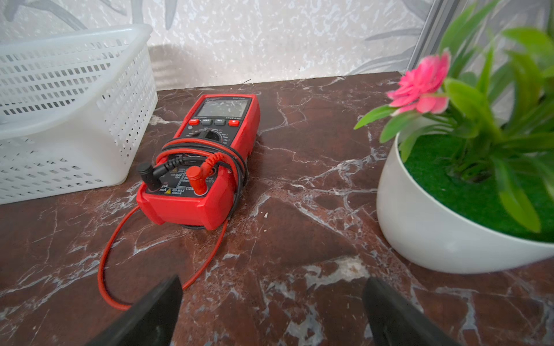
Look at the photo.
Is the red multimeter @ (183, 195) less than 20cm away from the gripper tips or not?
yes
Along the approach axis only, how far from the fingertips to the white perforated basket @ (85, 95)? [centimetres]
10.7cm
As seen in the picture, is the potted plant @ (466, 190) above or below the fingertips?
above
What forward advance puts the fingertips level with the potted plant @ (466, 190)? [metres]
0.040m
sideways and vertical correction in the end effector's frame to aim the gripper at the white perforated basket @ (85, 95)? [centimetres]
left 15.4cm; up 7.0cm
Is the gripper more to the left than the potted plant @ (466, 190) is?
yes
